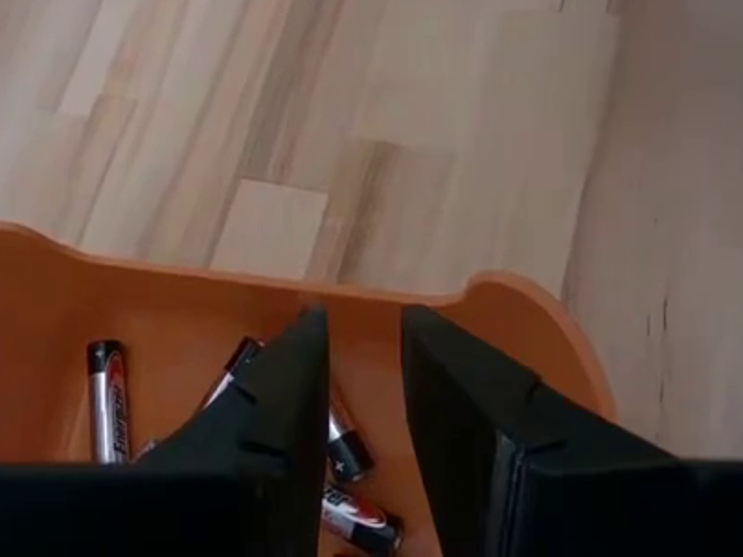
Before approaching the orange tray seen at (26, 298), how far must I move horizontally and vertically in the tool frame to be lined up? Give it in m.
0.109 m to the left, 0.040 m down.
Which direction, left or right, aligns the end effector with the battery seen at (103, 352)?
Left.
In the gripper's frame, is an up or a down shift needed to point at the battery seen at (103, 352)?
Down.
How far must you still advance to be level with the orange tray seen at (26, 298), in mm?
About 95 mm.
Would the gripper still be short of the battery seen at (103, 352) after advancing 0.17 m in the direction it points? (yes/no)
No.
